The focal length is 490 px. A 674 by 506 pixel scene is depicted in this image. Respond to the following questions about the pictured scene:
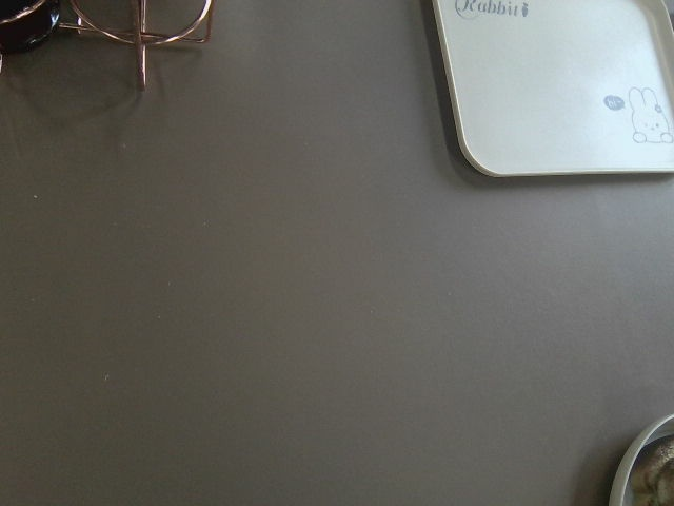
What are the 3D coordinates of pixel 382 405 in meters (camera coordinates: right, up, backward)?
(0.033, -0.110, -0.360)

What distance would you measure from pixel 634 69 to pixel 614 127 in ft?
0.28

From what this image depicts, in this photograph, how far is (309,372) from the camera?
347 mm

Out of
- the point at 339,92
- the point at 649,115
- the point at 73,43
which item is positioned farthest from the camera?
the point at 649,115

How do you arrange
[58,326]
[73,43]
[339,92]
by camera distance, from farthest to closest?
[339,92] → [73,43] → [58,326]

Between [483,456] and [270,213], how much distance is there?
24.9cm

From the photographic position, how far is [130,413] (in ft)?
1.00

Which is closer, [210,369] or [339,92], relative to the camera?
[210,369]

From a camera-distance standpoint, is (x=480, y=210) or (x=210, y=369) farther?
(x=480, y=210)

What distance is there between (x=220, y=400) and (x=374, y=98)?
10.48 inches

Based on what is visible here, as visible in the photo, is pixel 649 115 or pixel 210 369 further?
pixel 649 115

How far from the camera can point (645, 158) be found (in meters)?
0.50

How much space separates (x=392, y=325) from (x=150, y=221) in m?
0.19

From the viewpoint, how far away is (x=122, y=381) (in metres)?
0.31

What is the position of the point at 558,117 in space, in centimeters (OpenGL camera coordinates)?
(21.5, 13.4, -47.5)

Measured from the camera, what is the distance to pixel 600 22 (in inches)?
20.64

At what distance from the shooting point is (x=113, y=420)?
0.30 metres

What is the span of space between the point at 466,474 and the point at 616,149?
13.82 inches

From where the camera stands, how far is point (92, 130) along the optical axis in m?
0.33

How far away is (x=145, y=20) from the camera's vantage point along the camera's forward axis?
0.36 meters

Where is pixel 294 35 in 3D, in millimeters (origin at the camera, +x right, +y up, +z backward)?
(-35, 179, -398)

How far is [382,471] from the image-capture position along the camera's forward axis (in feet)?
1.15

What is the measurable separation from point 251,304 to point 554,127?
1.104ft
